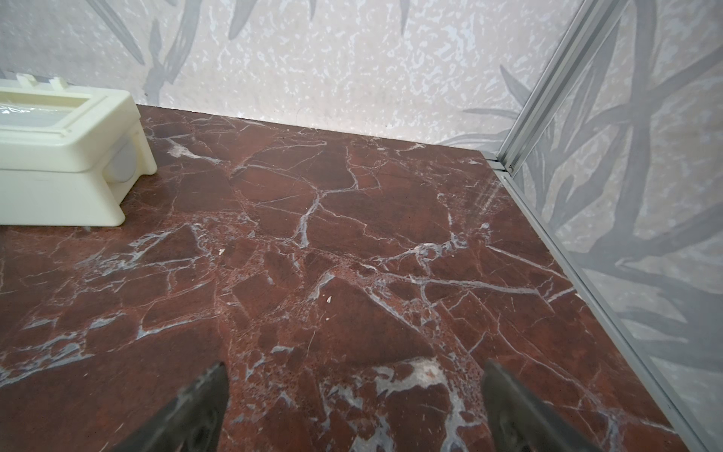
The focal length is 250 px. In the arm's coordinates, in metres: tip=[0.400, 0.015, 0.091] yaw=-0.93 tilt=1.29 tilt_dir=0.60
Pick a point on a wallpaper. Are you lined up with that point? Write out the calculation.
Wallpaper: pixel (390, 68)
Going straight down, the gripper lands at: (335, 427)
Gap right in the image ~ 0.052 m
Gap up in the image ~ 0.401 m
Image right, in the arm's axes = (cos(yaw), sin(yaw)) = (cos(-0.93), sin(-0.93)) = (0.598, -0.802)
Image up, in the arm's axes = (-sin(yaw), cos(yaw)) = (0.802, 0.598)
Move = gap right * image right + gap up * image up = 0.052 * (0.598, -0.802) + 0.401 * (0.802, 0.598) = (0.353, 0.198) m
Target = tip + move = (0.400, 0.015) + (0.353, 0.198) = (0.753, 0.213) m
Distance to move = sqrt(0.353**2 + 0.198**2) = 0.405 m
Lined up (within 0.02 m)? 0.405 >= 0.02, so no
